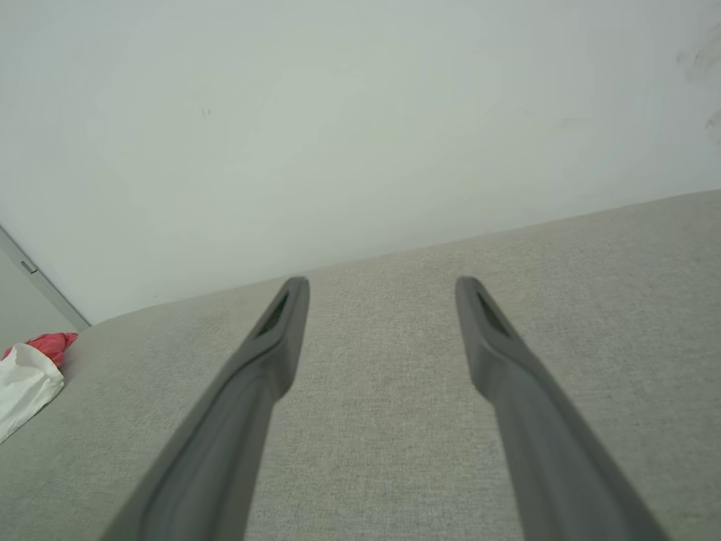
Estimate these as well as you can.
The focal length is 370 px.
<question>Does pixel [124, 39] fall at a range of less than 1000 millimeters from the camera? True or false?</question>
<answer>true</answer>
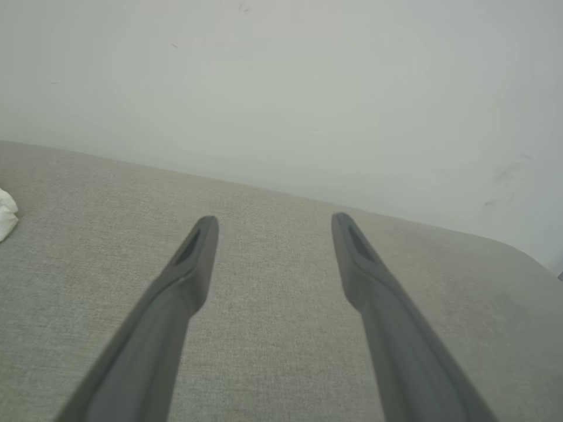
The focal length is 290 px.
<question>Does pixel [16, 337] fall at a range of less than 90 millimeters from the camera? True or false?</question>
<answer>false</answer>
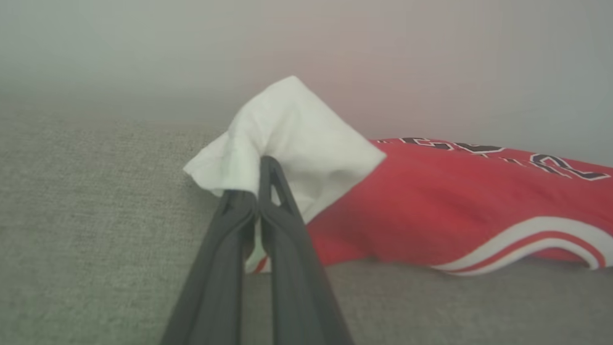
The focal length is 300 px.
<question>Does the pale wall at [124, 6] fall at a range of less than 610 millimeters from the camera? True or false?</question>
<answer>true</answer>
